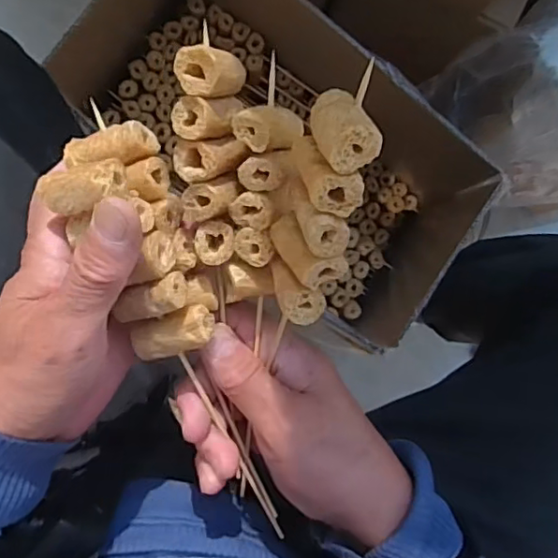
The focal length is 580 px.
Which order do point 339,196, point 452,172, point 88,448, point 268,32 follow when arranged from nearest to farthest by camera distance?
point 339,196, point 88,448, point 268,32, point 452,172

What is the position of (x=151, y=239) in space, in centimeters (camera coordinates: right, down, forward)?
(-5.5, -1.7, 25.2)

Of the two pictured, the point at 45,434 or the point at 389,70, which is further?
the point at 389,70

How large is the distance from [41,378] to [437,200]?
53.6 cm

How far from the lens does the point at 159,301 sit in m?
0.26

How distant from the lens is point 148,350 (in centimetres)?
27.6

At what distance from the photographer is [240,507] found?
1.154 feet

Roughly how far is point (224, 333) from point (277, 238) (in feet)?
0.21

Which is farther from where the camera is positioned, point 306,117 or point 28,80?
point 306,117

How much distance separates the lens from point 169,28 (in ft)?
1.95

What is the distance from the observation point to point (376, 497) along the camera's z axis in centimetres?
28.3

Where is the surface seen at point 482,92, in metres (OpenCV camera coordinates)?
(0.223, -0.204, 0.639)

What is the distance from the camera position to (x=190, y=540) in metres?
0.33

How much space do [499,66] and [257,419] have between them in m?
0.47

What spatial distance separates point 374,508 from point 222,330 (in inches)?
4.48

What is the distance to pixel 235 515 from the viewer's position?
1.143 feet

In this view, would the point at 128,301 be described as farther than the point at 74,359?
Yes

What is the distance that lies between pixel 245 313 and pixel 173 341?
4.2cm

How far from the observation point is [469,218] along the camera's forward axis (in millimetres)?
532

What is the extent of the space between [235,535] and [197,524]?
0.02 m

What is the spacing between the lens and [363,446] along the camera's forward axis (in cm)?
28.4

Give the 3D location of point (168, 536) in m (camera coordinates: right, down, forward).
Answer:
(-0.063, 0.147, 0.332)

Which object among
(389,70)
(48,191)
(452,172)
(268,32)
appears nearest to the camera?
(48,191)
